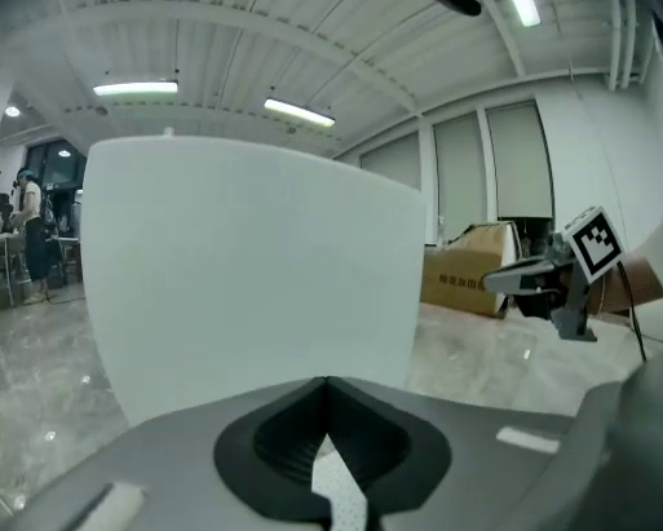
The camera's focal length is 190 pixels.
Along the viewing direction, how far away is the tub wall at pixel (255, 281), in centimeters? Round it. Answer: About 29 centimeters.
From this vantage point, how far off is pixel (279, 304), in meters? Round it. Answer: I'd say 0.32 meters.
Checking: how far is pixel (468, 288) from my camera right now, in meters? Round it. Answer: 1.25 meters, roughly.
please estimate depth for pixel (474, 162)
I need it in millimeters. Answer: The depth is 2429 millimeters.
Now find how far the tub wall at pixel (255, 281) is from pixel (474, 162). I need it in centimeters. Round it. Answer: Close to 352 centimeters.
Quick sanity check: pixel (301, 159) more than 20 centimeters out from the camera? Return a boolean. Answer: true
